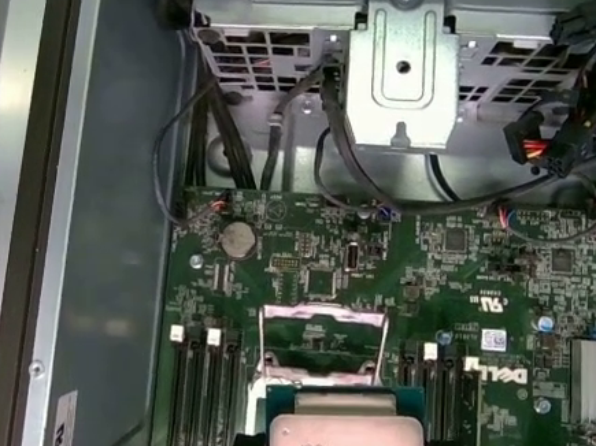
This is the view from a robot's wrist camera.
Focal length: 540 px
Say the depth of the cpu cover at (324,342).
30.7cm.

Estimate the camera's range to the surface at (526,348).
30.9cm.

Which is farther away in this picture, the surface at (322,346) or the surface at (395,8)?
The surface at (322,346).

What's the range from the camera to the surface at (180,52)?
30.9cm.

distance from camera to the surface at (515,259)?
31.3cm.

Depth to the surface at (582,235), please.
31.3cm.

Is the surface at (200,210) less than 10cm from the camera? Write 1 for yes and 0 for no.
0

